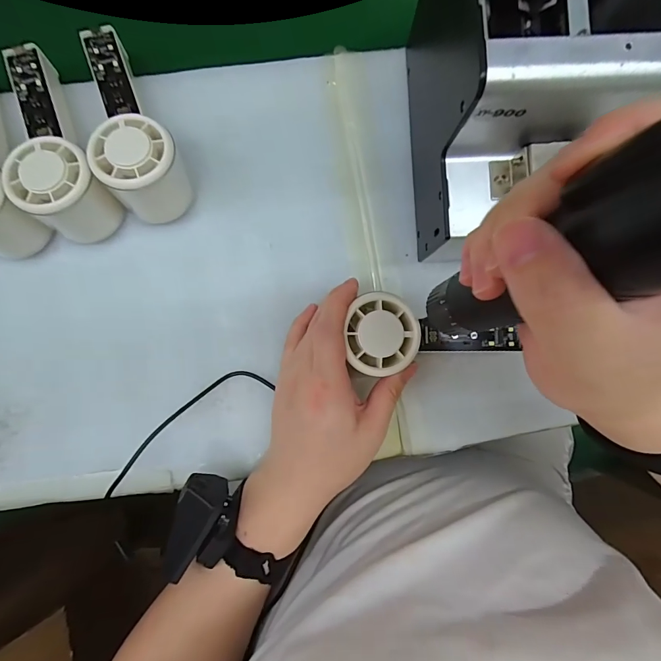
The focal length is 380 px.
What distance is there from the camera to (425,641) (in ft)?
0.66

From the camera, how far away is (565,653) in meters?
0.18

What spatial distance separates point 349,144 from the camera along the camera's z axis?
321 millimetres

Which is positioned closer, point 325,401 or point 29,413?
point 325,401

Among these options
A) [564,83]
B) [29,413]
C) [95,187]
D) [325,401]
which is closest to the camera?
[564,83]

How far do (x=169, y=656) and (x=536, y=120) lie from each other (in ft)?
1.40

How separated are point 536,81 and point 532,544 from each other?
0.872ft

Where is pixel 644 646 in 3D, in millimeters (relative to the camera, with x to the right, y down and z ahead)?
(145, 146, 177)

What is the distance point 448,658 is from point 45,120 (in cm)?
42.9

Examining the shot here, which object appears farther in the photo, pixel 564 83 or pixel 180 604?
pixel 180 604

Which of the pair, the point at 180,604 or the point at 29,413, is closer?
the point at 180,604

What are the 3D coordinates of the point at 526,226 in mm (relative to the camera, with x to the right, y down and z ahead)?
(59, -31, 115)

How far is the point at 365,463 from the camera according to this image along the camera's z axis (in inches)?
10.36

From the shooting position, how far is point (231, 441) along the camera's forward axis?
31.2 cm

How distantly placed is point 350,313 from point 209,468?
6.80 inches

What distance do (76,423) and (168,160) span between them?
225 millimetres

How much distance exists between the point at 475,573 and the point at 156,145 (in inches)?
13.54

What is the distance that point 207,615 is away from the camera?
28.6 centimetres

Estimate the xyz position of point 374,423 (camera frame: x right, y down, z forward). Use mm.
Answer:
(30, 64, 261)

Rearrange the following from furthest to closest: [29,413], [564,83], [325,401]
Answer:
[29,413] > [325,401] > [564,83]

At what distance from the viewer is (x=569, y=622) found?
0.20 metres

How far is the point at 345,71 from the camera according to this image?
320 millimetres

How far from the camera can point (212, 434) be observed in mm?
311
